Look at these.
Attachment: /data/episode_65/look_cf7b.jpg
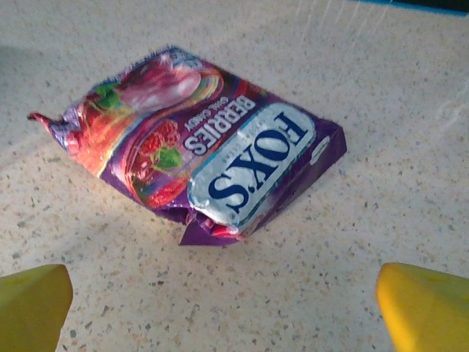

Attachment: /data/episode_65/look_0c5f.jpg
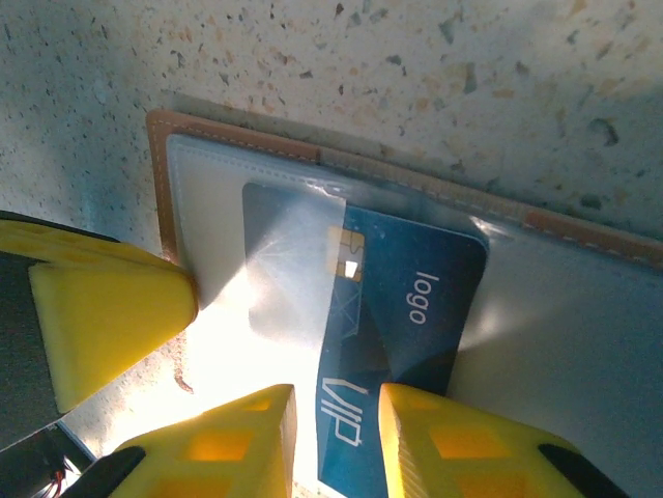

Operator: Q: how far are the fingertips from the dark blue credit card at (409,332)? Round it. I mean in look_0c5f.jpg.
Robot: Something like 1 inch.
